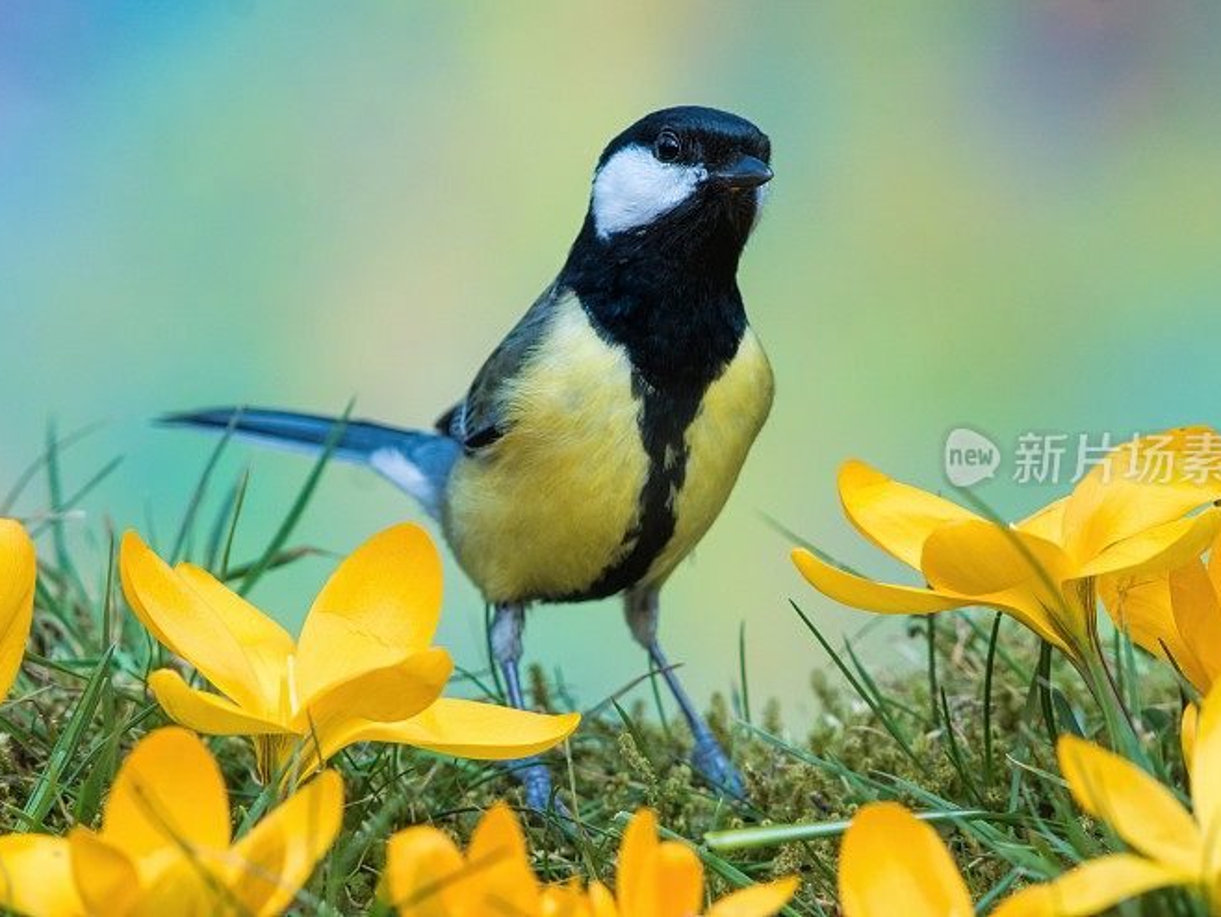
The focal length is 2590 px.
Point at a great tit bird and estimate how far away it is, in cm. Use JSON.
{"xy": [596, 407], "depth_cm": 42.8}
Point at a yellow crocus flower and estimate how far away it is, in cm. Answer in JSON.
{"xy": [327, 665], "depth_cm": 30.4}
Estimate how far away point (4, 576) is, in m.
0.302
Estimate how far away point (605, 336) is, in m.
0.432
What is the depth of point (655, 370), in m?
0.428
